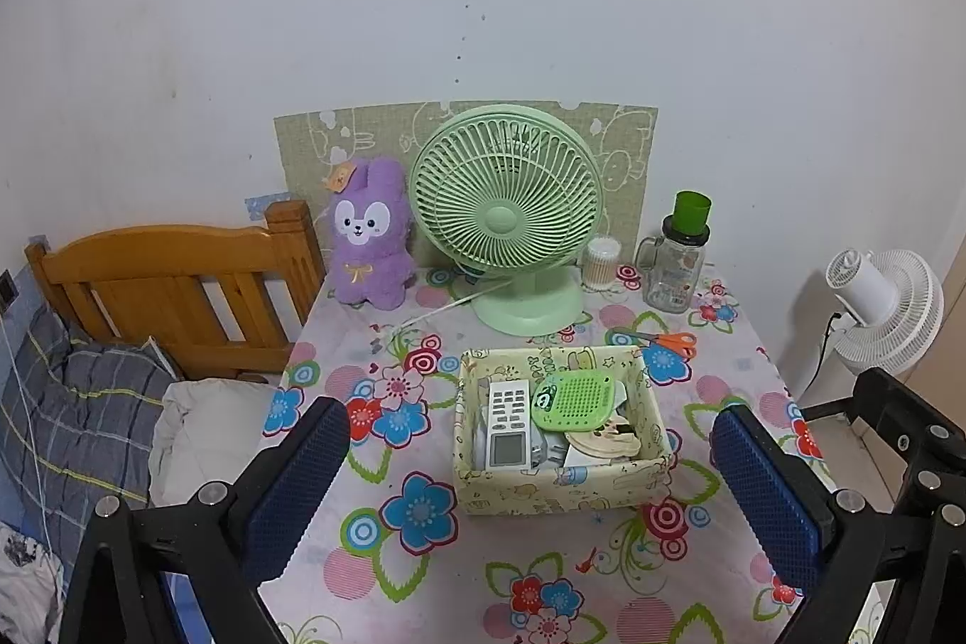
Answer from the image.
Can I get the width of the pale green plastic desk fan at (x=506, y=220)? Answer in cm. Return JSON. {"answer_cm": 21.3}
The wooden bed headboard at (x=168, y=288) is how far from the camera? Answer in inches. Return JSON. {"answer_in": 26.9}
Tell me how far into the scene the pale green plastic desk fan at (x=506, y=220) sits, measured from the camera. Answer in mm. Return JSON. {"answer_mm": 458}
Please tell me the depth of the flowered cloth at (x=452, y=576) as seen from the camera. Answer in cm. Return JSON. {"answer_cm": 34.3}
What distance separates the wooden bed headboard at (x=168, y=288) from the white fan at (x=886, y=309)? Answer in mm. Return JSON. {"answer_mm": 1459}
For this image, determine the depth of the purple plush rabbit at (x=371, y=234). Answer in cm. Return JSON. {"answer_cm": 60.1}
